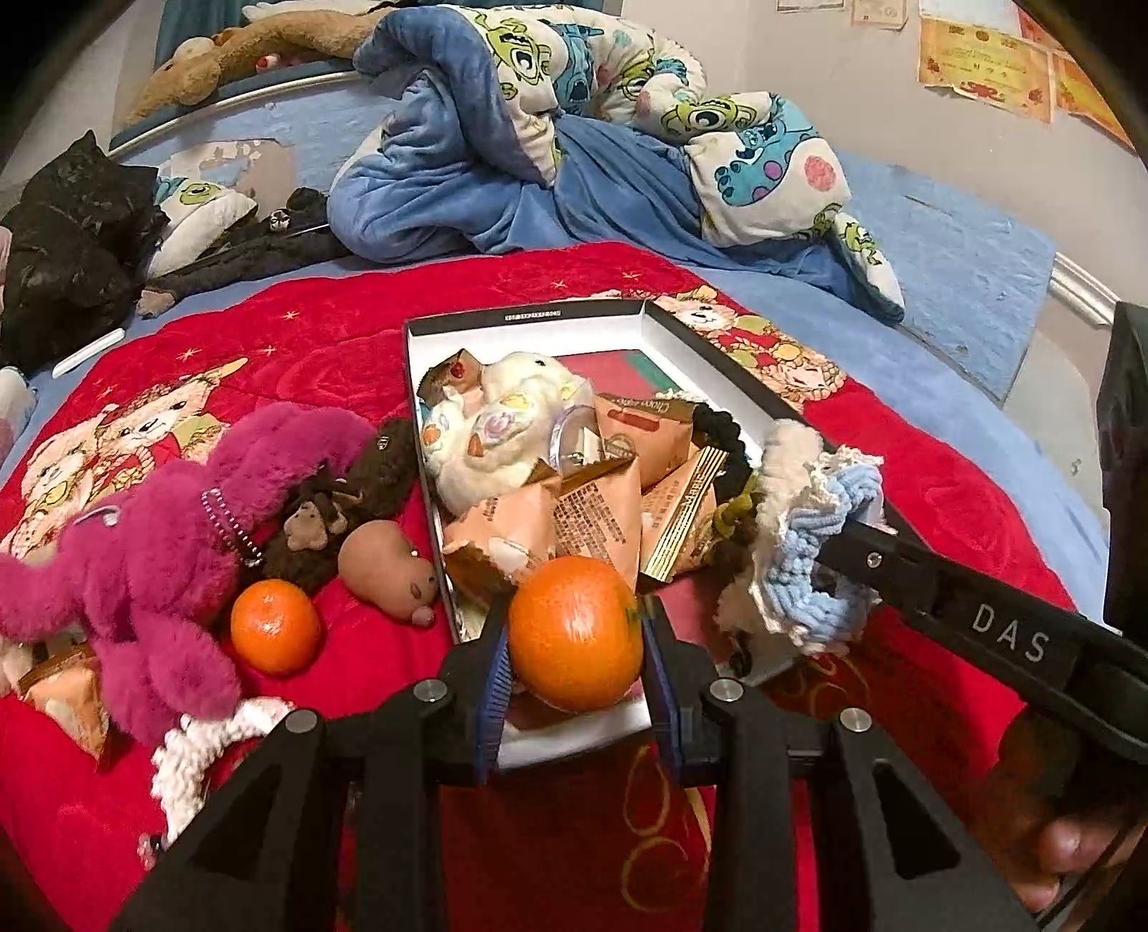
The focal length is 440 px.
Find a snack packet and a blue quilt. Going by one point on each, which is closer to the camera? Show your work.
Snack packet: at (655, 429), depth ≈ 17.3 cm
Blue quilt: at (536, 127), depth ≈ 56.8 cm
Comparison: 17.3 < 56.8
Closer to the camera: snack packet
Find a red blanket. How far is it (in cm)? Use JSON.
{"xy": [628, 859], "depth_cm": 10.5}
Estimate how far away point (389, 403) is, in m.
0.284
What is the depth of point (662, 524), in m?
0.163
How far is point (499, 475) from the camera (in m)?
0.158
